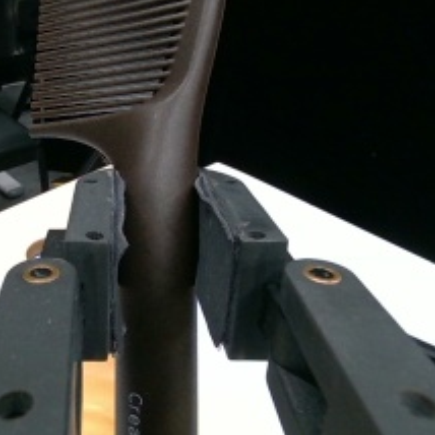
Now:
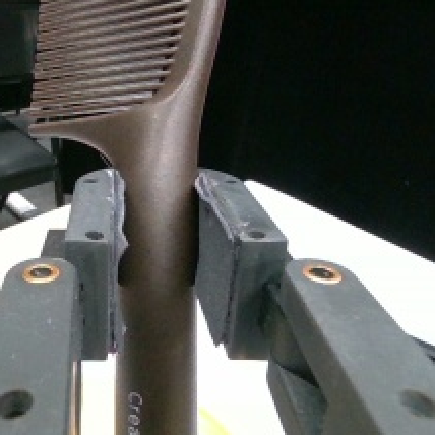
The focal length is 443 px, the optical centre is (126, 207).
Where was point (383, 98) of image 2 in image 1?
[351, 76]
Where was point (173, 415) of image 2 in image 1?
moved
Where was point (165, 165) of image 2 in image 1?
moved
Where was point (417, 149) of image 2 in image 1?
[382, 125]
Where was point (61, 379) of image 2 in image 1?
on the gripper
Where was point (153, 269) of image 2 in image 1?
moved
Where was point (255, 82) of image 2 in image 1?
[231, 60]
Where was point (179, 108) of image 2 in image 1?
moved
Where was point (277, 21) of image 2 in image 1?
out of view
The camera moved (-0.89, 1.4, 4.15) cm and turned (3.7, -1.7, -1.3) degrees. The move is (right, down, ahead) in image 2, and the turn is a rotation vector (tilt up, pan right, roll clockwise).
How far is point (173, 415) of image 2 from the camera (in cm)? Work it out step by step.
Match in image 1: it moved, so can't triangulate
Depth by eye ≈ 10.2 cm
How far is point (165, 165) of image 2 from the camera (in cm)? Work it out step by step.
Match in image 1: it moved, so can't triangulate
Depth by eye ≈ 9.9 cm
